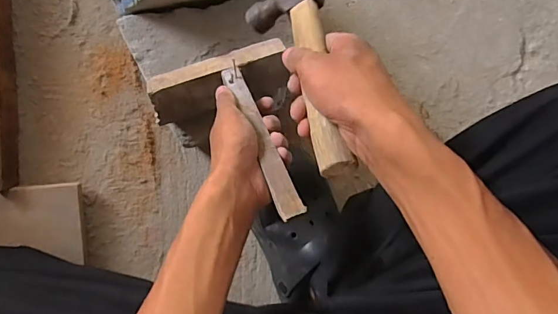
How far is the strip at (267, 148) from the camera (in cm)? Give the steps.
Edge pixels: (224, 70), (294, 216)
Physical size ~ 16.0 cm
Apparent size = sqrt((294 - 224)**2 + (216 - 70)**2) = 162 px
Focal length ~ 430 px
Depth = focal length * physical size / apparent size = 430 * 16.0 / 162 = 42.5 cm
